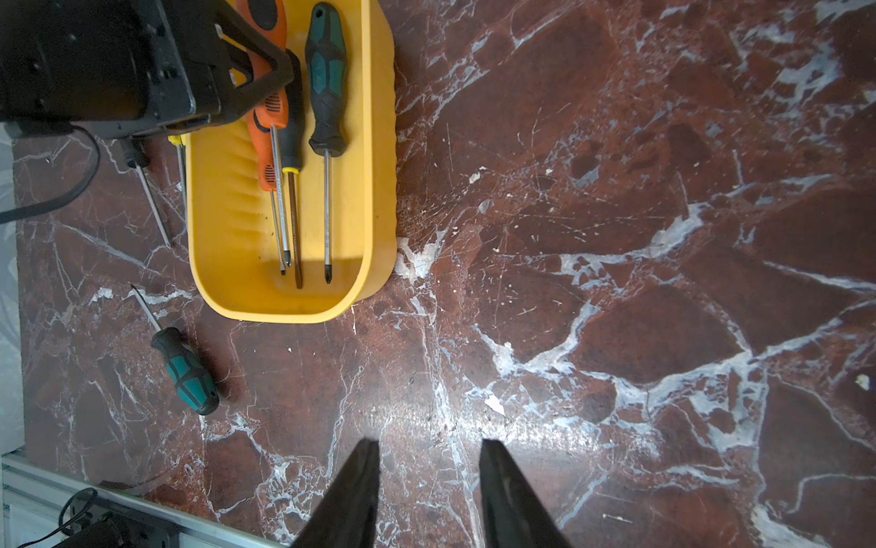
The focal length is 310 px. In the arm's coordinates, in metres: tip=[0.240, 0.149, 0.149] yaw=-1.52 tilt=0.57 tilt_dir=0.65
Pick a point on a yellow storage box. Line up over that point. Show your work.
Yellow storage box: pixel (244, 288)
Going straight down, the gripper lands at: (495, 347)
Gap right in the picture ≈ -0.205 m
Gap up in the picture ≈ 0.039 m
Picture right, in the arm's axes = (cos(yaw), sin(yaw)) = (cos(-1.52), sin(-1.52)) = (0.051, -0.999)
Picture up, in the arm's axes = (-sin(yaw), cos(yaw)) = (0.999, 0.051)
Move = gap right × picture right + gap up × picture up = -0.205 × (0.051, -0.999) + 0.039 × (0.999, 0.051) = (0.029, 0.207) m
Target = tip + move = (0.240, 0.149) + (0.029, 0.207) = (0.269, 0.356) m
Length of the move = √(0.029² + 0.207²) = 0.209 m
Lined up to begin with (within 0.02 m)? 0.209 ≥ 0.02, so no
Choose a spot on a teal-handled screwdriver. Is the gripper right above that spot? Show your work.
Teal-handled screwdriver: pixel (193, 381)
Going straight down, the gripper lands at: (495, 347)
Gap right in the picture ≈ -0.291 m
Gap up in the picture ≈ -0.049 m
Picture right, in the arm's axes = (cos(yaw), sin(yaw)) = (cos(-1.52), sin(-1.52)) = (0.051, -0.999)
Picture up, in the arm's axes = (-sin(yaw), cos(yaw)) = (0.999, 0.051)
Move = gap right × picture right + gap up × picture up = -0.291 × (0.051, -0.999) + (-0.049) × (0.999, 0.051) = (-0.064, 0.288) m
Target = tip + move = (0.240, 0.149) + (-0.064, 0.288) = (0.176, 0.437) m
Length of the move = √((-0.064)² + 0.288²) = 0.295 m
Lined up (within 0.02 m)? 0.295 ≥ 0.02, so no
